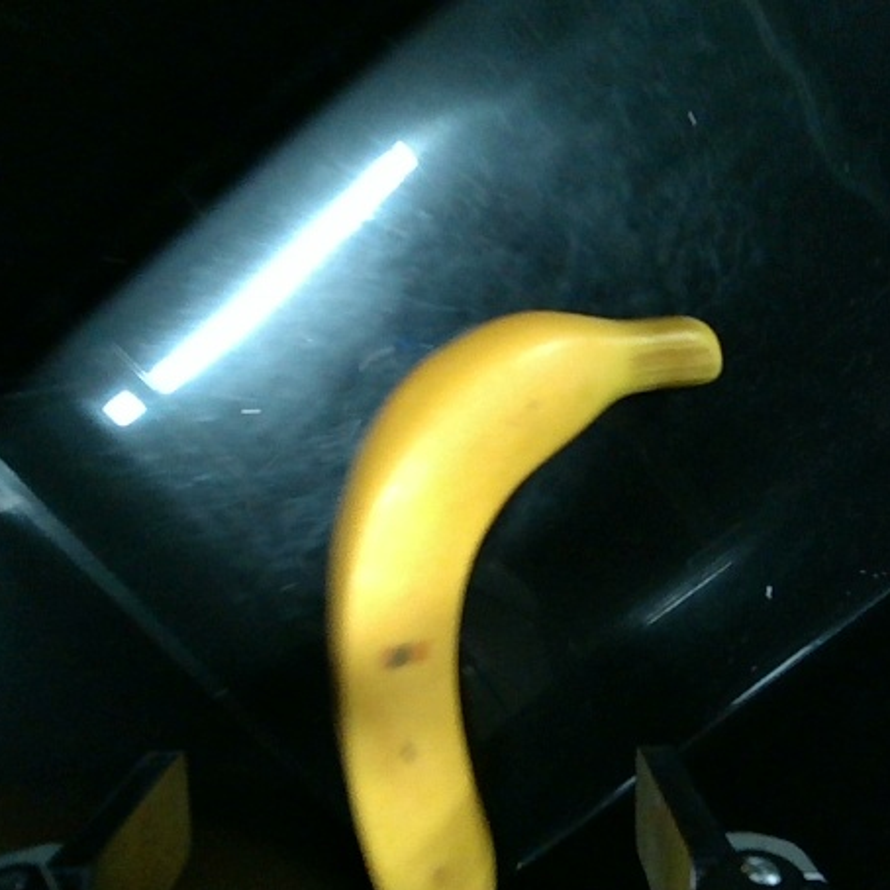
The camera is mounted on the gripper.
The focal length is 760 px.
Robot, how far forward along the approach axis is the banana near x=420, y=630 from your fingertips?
approx. 0.025 metres

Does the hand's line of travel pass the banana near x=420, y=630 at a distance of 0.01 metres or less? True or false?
false

